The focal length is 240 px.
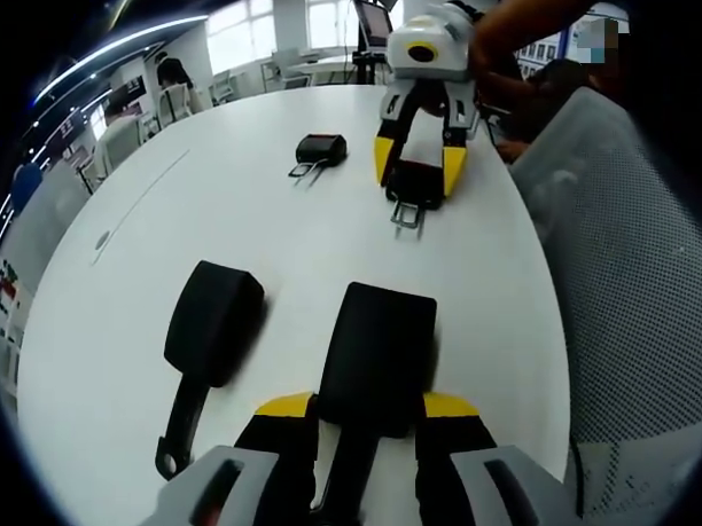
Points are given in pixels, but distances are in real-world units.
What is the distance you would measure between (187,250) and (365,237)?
0.171 metres

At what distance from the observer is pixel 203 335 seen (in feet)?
0.382

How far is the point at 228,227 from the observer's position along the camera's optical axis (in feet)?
0.687

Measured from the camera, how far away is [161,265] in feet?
0.622

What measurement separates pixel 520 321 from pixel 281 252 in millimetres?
184

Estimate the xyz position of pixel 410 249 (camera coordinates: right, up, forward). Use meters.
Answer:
(0.044, 0.011, 0.178)

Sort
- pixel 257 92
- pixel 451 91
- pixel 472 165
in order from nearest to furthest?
pixel 451 91 → pixel 472 165 → pixel 257 92

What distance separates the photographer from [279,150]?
301 millimetres

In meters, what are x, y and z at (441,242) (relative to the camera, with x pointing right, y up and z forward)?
(0.071, 0.017, 0.181)

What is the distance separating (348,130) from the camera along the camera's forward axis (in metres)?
0.329

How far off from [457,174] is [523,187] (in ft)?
0.407

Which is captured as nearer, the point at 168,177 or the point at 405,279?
the point at 405,279

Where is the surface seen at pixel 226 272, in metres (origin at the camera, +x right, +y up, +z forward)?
(-0.078, -0.005, 0.138)

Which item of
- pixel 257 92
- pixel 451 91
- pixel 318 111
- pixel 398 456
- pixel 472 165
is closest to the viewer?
pixel 398 456

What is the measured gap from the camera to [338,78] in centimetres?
185.9

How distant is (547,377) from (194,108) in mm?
3713

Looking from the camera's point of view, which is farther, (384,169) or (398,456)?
(384,169)

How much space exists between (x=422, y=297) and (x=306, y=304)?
0.076 metres

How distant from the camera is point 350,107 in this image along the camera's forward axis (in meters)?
0.414

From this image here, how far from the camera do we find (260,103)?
537mm

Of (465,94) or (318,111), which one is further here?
(318,111)

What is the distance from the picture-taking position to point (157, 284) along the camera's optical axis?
175 millimetres
